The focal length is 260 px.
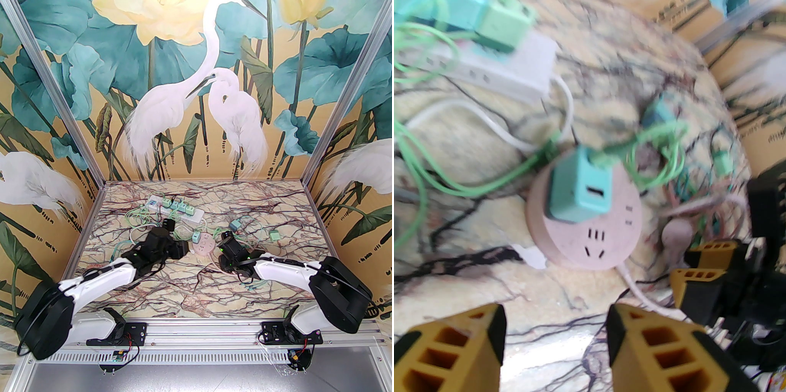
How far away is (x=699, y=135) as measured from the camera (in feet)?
1.367

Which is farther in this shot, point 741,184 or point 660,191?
point 741,184

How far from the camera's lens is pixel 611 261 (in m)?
0.200

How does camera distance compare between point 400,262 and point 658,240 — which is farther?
point 658,240

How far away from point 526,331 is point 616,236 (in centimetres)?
10.6

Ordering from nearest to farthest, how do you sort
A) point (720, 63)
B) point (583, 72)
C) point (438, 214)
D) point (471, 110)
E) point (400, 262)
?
1. point (400, 262)
2. point (438, 214)
3. point (471, 110)
4. point (583, 72)
5. point (720, 63)

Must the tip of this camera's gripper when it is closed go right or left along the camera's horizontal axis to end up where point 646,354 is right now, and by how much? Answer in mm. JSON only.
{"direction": "right", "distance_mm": 33}

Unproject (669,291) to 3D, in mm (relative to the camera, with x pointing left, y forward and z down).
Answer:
(-95, 274, 111)

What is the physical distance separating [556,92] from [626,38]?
23.1 cm

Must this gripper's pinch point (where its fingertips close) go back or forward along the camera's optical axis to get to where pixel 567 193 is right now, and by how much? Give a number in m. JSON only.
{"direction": "forward", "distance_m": 0.060}

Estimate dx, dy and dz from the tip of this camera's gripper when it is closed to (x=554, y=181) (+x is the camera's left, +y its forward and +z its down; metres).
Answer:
(0.008, 0.082, -0.053)

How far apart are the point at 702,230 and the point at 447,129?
1.046 feet

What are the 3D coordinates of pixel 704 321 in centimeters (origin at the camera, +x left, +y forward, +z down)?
(-11.5, 20.4, 12.1)

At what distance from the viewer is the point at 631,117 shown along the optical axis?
1.013ft

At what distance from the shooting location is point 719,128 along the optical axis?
1.627ft

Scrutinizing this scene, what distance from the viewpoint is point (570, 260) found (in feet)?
0.586

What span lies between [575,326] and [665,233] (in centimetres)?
14.0

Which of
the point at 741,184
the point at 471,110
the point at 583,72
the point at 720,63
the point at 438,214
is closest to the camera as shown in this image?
the point at 438,214

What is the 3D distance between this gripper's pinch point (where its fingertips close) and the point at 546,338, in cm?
11.6

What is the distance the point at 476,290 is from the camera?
16.1 centimetres

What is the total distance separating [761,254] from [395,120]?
327 millimetres

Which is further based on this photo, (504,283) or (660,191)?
(660,191)

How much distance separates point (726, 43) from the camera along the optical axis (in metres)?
0.579

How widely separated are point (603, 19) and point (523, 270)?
405 millimetres

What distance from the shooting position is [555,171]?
0.579 ft

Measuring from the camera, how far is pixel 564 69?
0.867ft

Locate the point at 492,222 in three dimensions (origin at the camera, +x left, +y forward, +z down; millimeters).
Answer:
(72, 181, 20)
